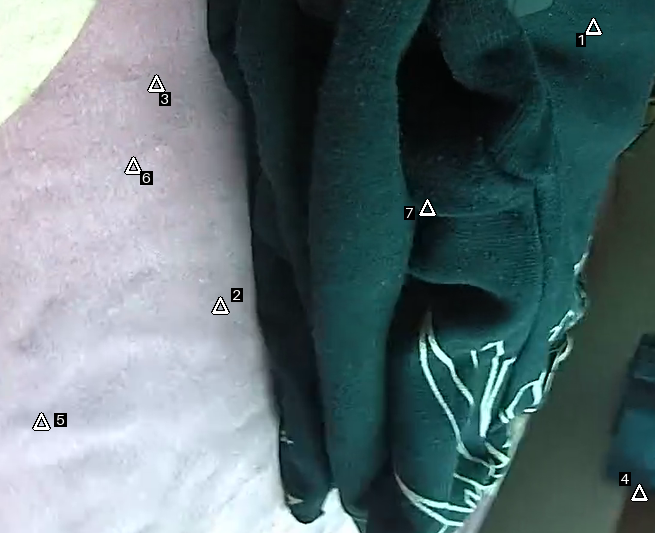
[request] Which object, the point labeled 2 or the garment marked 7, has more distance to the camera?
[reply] point labeled 2
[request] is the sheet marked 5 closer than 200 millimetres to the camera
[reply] Yes.
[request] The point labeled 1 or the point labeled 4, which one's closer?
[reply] point labeled 1
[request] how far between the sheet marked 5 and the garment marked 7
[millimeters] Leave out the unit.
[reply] 97
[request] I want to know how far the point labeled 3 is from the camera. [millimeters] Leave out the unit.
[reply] 102
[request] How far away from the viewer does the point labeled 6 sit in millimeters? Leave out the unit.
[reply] 104
